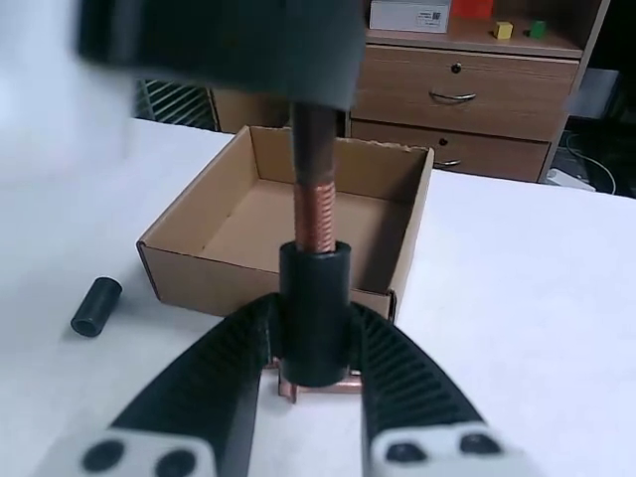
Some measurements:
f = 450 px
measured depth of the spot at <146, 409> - 82 millimetres
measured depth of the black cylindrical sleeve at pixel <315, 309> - 115 millimetres
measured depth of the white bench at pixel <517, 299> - 300 millimetres
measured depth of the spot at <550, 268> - 323 millimetres
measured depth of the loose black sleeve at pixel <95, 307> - 274 millimetres
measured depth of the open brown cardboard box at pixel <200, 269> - 261 millimetres
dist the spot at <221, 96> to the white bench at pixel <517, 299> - 1149 millimetres
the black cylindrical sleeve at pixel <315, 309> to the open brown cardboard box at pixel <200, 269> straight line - 162 millimetres
